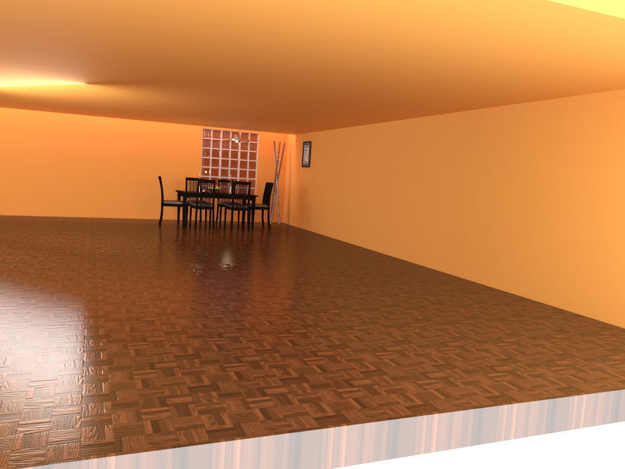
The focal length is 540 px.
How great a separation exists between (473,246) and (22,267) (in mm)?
4227

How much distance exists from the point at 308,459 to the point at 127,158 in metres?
8.48

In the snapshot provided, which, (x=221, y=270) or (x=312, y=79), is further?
(x=221, y=270)

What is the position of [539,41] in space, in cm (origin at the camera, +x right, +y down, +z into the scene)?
(118, -100, 282)

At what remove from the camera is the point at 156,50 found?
360 centimetres

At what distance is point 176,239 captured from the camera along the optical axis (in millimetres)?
7225

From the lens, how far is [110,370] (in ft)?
8.17

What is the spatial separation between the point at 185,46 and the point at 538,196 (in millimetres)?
3135

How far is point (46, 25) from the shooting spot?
3112 mm

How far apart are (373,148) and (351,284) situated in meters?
3.03

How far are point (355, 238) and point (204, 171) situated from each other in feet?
12.1

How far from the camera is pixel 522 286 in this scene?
4.81m

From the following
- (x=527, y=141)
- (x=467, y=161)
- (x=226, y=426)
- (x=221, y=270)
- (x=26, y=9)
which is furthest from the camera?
(x=467, y=161)

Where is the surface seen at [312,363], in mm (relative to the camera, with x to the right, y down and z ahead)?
(-2, 657, 2755)

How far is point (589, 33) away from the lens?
103 inches

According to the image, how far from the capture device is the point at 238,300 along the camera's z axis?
4.01m

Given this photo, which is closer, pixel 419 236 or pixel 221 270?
pixel 221 270

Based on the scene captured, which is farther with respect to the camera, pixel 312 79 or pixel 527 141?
pixel 527 141

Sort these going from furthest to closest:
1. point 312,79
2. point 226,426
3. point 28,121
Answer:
point 28,121 > point 312,79 > point 226,426

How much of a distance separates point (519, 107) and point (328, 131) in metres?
4.28

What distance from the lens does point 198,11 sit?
2.65 metres

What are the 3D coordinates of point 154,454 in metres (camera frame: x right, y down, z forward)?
(-0.53, 0.74, 1.81)

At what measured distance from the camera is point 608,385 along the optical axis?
271 centimetres
